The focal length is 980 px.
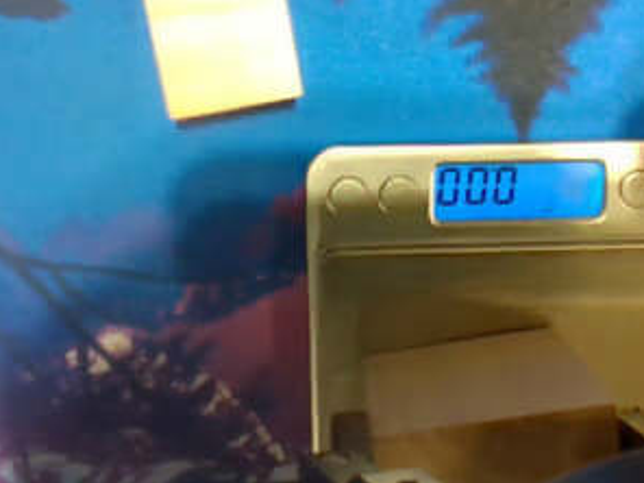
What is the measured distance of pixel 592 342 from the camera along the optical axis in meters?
0.251

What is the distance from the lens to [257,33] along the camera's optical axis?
214mm

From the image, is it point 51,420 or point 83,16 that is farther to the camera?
point 51,420

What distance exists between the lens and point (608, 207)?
9.64 inches

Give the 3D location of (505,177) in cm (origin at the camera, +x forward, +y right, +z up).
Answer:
(24.3, 4.6, 1.6)

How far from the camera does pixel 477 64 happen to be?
0.808 feet

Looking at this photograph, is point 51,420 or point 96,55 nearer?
point 96,55

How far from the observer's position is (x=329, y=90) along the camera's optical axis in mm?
246

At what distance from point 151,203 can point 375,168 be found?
0.190 ft

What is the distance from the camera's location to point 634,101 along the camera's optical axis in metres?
0.250

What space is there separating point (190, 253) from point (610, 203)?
10.7 centimetres

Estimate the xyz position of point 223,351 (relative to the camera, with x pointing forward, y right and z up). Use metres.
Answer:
(0.260, -0.026, -0.029)

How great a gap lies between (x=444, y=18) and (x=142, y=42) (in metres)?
0.075

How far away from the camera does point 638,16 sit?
0.803 feet

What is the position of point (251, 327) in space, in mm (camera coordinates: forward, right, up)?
(258, -19, -22)

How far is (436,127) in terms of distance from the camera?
249 millimetres

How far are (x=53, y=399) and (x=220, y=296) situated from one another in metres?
0.052

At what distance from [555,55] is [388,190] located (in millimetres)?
55

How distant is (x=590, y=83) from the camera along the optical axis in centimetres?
24.8

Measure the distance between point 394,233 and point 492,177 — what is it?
0.028 metres
